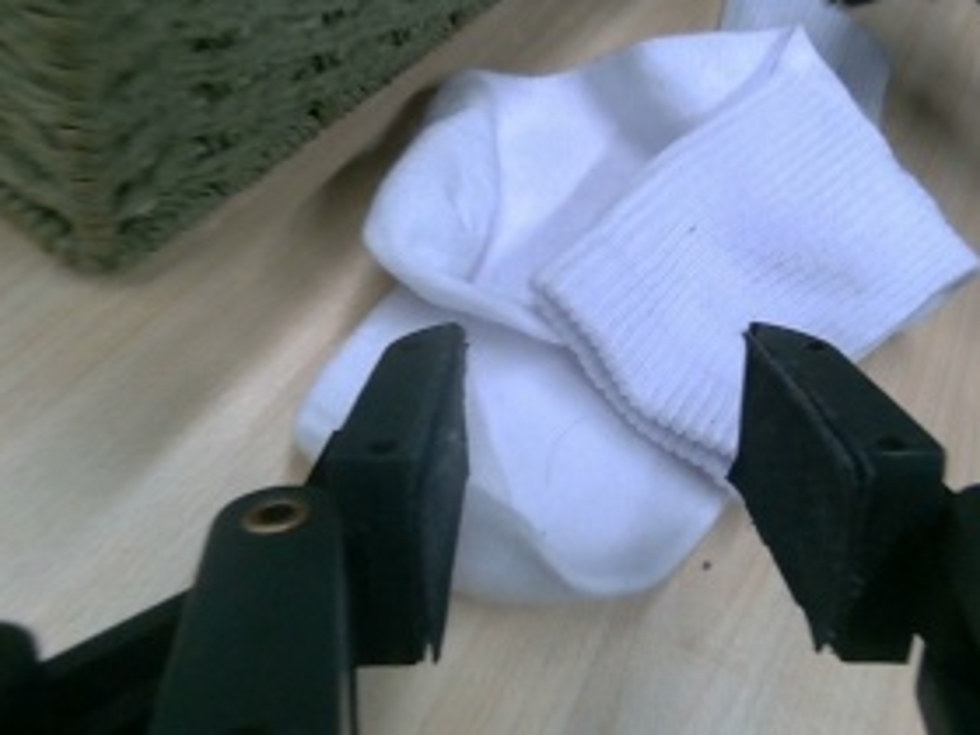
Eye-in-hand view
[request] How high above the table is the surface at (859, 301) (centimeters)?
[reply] 1.9 centimeters
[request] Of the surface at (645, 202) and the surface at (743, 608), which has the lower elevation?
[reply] the surface at (743, 608)
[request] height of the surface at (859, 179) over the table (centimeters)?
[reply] 3.2 centimeters
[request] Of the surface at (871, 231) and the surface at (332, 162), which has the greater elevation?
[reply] the surface at (871, 231)
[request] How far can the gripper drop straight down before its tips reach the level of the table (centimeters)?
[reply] 4.7 centimeters
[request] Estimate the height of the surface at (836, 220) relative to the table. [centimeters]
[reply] 2.6 centimeters
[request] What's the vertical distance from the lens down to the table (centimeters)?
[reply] 13.7 centimeters
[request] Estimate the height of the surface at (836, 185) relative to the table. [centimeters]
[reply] 3.0 centimeters
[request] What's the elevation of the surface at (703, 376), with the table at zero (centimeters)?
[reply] 1.5 centimeters
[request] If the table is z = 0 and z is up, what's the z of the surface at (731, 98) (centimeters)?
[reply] 3.2 centimeters
